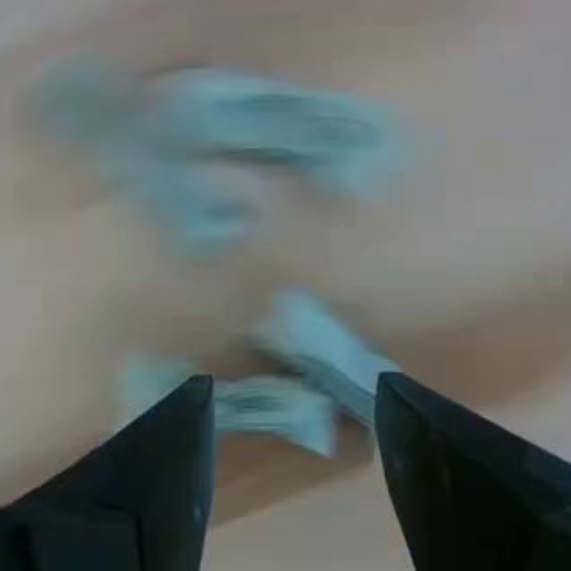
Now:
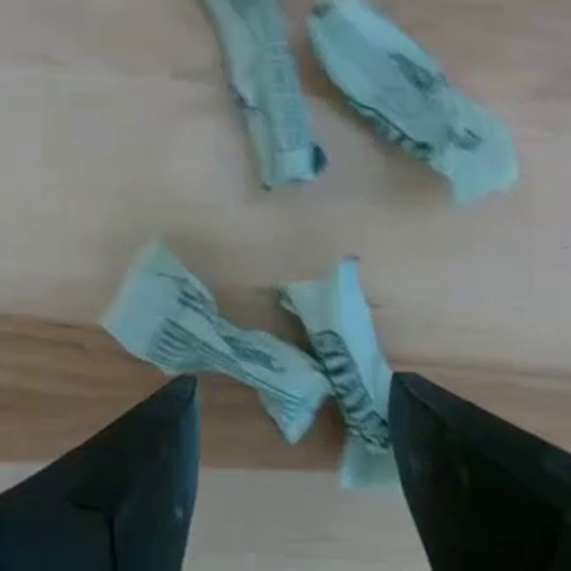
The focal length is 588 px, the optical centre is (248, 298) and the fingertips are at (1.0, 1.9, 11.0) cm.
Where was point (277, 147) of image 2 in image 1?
[193, 223]
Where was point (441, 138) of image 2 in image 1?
[332, 144]
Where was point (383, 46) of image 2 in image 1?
[244, 95]
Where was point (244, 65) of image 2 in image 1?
[137, 170]
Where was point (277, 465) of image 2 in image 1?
[316, 482]
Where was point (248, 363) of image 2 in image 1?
[249, 415]
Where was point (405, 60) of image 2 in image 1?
[269, 97]
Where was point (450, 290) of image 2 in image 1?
[405, 266]
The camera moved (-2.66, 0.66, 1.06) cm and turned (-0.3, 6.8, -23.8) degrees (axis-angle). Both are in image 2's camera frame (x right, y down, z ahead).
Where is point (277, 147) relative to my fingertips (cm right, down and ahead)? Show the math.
Match in image 1: (193, 223)
Lens distortion: small
With the camera's turn undone = (193, 223) rotated by (0.3, -6.8, 23.8) degrees = (160, 188)
Parallax in x = 160 - 277 = -117 px
Pixels from centre = 160 - 248 = -88 px
Depth = (focal length * move right - pixels from centre * move ahead) / parallax = (588 * (-2.66) - (-88) * 1.06) / (-117) = (-1564.08 - (-93.28)) / (-117) = -1470.8 / (-117) = 12.6 cm
Right of the camera = (x - centre x) * depth / focal length = (277 - 248) * 12.6 / 588 = 0.6 cm
Down from the camera = (y - centre y) * depth / focal length = (147 - 298) * 12.6 / 588 = -3.2 cm
Offset = (right, down, depth) - fingertips = (0.6, -3.2, 12.6) - (1.0, 1.9, 11.0) = (-0.4, -5.1, 1.6) cm
Between the fingers? no
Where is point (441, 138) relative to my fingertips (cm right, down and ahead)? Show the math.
Match in image 1: (332, 144)
Lens distortion: small
With the camera's turn undone = (332, 144) rotated by (0.3, -6.8, 23.8) degrees = (318, 175)
Parallax in x = 318 - 441 = -123 px
Pixels from centre = 318 - 248 = 70 px
Depth = (focal length * move right - pixels from centre * move ahead) / parallax = (588 * (-2.66) - 70 * 1.06) / (-123) = (-1564.08 - 74.2) / (-123) = -1638.28 / (-123) = 13.3 cm
Right of the camera = (x - centre x) * depth / focal length = (441 - 248) * 13.3 / 588 = 4.4 cm
Down from the camera = (y - centre y) * depth / focal length = (138 - 298) * 13.3 / 588 = -3.6 cm
Offset = (right, down, depth) - fingertips = (4.4, -3.6, 13.3) - (1.0, 1.9, 11.0) = (3.4, -5.5, 2.3) cm
Between the fingers? no
